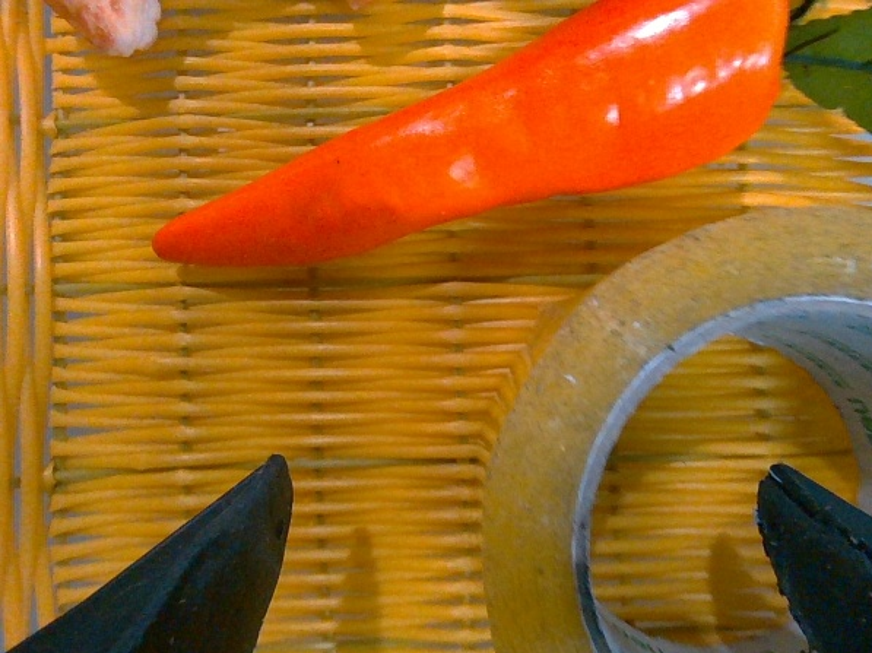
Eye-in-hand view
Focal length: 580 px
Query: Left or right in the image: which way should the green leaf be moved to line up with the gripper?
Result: left
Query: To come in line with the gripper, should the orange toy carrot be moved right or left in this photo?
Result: left
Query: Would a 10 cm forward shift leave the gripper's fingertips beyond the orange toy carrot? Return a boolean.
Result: true
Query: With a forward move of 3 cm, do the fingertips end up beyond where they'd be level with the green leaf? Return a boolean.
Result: false
